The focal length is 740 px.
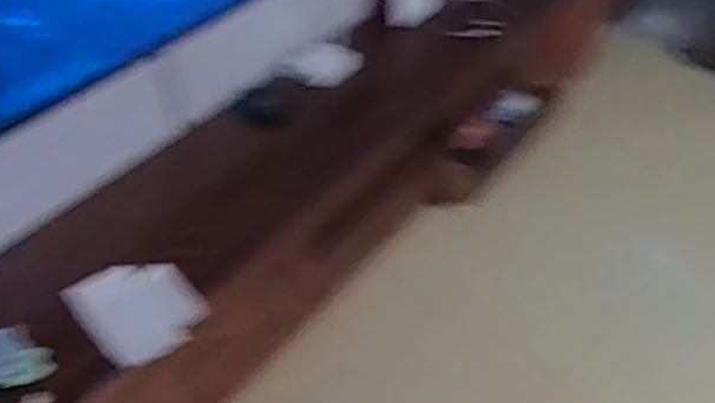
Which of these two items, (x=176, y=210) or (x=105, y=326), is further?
(x=176, y=210)

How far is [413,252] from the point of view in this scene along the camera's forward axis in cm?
210.4

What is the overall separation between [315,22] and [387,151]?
0.38 meters

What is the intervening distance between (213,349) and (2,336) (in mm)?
389

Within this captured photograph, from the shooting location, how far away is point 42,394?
3.903 ft

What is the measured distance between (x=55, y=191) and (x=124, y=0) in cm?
50.8

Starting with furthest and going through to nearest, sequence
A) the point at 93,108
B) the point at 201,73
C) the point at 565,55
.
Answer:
the point at 565,55 > the point at 201,73 > the point at 93,108

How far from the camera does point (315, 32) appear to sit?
1.91 meters

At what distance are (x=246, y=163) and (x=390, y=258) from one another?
0.62 metres

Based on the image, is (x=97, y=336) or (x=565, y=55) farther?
(x=565, y=55)

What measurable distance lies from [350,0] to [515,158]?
0.79m

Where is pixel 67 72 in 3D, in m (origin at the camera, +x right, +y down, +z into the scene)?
(-0.476, -0.212, 1.202)

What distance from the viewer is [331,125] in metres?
1.80

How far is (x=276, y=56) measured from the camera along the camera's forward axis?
1823 mm

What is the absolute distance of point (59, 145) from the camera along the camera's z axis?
4.772 ft

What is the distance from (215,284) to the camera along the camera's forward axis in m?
1.46

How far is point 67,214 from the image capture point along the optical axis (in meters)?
1.49

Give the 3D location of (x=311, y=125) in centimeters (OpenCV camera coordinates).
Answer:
(-11.0, -18.0, 178.3)

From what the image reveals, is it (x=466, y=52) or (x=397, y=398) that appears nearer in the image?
(x=397, y=398)

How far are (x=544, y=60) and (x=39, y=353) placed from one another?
1857 mm

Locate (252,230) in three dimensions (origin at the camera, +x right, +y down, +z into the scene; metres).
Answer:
(-0.224, 0.061, 1.567)

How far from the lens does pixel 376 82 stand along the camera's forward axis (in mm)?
2039

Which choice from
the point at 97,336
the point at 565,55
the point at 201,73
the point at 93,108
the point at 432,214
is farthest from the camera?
the point at 565,55
